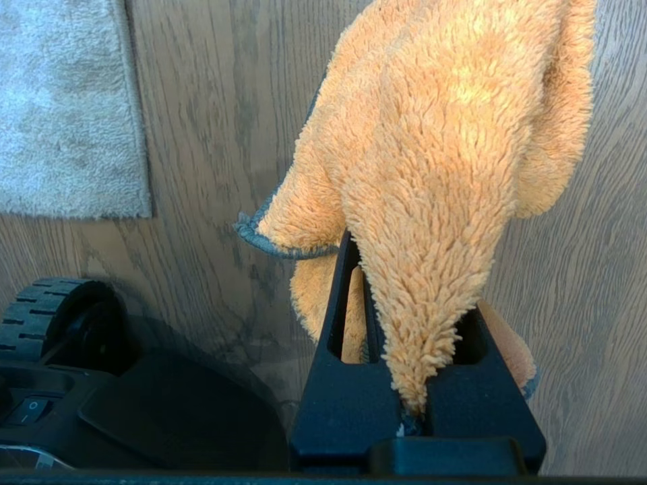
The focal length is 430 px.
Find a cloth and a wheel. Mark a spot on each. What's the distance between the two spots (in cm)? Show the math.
Cloth: at (36, 143), depth ≈ 42.9 cm
Wheel: at (54, 308), depth ≈ 42.3 cm
Offset in the image plane ≈ 16.6 cm
Depth offset = 42.9 - 42.3 = 0.6 cm
Total distance = √(offset in the image plane² + depth offset²) = √(16.6² + 0.6²) = 16.6 cm
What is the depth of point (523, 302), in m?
0.509
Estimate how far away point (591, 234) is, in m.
0.470
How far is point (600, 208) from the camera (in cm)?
45.7
